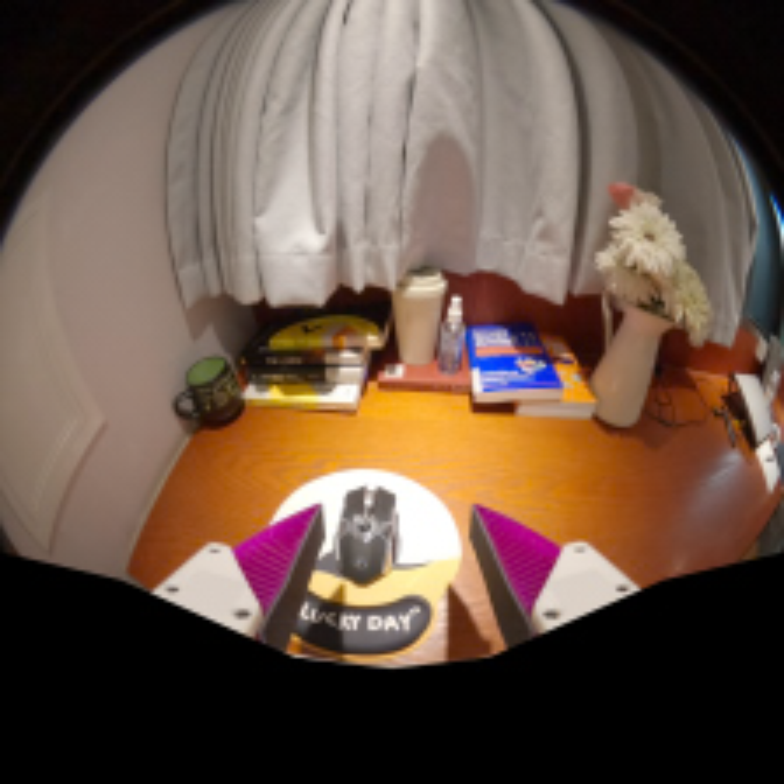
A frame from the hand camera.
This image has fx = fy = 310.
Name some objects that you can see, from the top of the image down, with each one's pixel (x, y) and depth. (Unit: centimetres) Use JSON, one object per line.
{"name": "white flower", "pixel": [621, 281], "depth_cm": 30.2}
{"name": "white travel cup", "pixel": [418, 302], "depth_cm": 46.1}
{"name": "clear spray bottle", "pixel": [453, 330], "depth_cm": 47.2}
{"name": "black book", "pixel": [257, 358], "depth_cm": 52.6}
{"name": "blue book", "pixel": [512, 362], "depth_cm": 49.7}
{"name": "black book", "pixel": [260, 372], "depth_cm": 52.2}
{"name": "red book", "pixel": [425, 376], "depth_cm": 52.7}
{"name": "white flower vase", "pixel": [621, 379], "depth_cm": 40.0}
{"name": "dark mug", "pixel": [211, 397], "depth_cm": 43.6}
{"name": "orange book", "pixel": [579, 404], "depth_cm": 44.3}
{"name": "black computer mouse", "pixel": [369, 523], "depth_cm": 30.7}
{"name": "mouse pad", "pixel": [344, 617], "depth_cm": 24.1}

